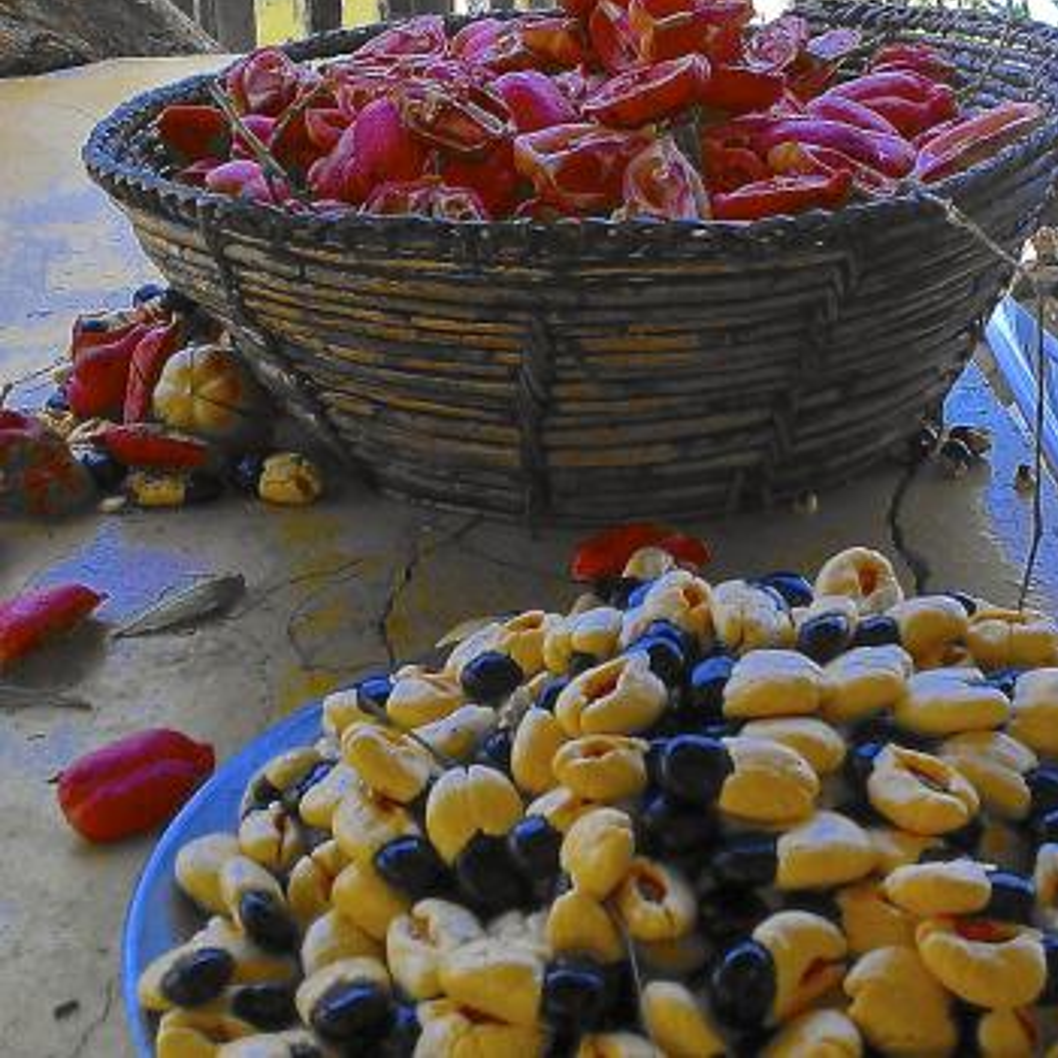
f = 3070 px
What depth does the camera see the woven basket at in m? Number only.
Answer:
1.27
